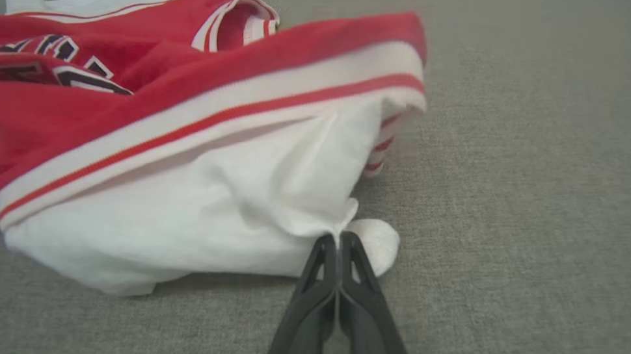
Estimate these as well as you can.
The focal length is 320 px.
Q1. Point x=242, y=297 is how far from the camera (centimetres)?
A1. ~11.5 cm.

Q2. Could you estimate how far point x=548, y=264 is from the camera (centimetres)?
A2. ~11.5 cm.

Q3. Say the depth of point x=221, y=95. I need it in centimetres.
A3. ~10.2 cm.

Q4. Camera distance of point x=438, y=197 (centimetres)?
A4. ~13.3 cm.

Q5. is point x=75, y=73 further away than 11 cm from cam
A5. Yes.

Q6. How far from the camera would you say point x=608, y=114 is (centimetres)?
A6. ~15.9 cm.

